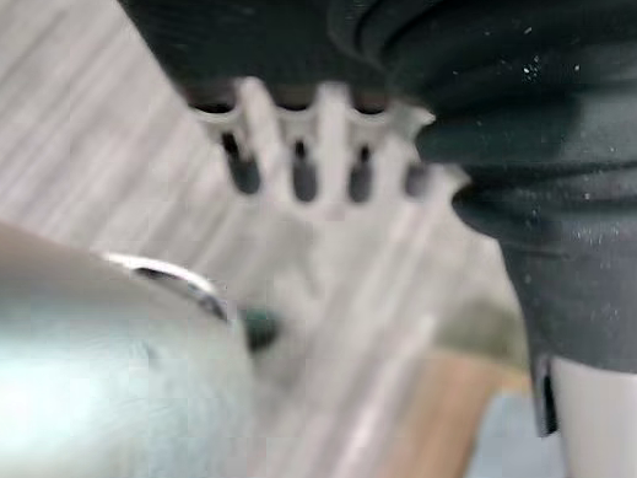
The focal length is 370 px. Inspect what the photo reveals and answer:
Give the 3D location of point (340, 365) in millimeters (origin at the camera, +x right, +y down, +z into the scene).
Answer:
(35, 202, 572)

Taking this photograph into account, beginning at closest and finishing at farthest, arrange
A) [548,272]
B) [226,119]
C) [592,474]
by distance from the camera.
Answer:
[548,272]
[592,474]
[226,119]

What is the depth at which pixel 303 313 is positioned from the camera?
574 millimetres

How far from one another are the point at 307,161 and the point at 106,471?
14.3 centimetres

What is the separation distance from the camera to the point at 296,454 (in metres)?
0.527

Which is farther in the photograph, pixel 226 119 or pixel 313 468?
pixel 313 468

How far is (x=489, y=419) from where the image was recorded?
1.320ft

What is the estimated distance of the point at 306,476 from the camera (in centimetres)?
52.3

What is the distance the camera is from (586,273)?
6.2 centimetres

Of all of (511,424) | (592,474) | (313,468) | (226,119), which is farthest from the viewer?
(313,468)

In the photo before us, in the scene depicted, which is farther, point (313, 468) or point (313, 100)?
point (313, 468)

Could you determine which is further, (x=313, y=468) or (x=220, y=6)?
(x=313, y=468)

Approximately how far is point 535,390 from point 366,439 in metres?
0.533

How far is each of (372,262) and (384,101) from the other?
20.31 inches

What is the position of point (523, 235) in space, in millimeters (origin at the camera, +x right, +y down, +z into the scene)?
(34, 0, 63)

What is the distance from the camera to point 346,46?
7.5 cm

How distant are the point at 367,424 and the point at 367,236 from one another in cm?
30.4

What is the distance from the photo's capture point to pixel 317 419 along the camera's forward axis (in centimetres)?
54.5

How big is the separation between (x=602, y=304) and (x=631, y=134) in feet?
0.101

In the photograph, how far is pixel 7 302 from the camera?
0.099 metres

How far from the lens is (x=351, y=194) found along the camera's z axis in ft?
0.616

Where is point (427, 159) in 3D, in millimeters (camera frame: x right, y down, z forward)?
(21, -15, 74)

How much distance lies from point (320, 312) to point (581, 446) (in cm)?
49.9
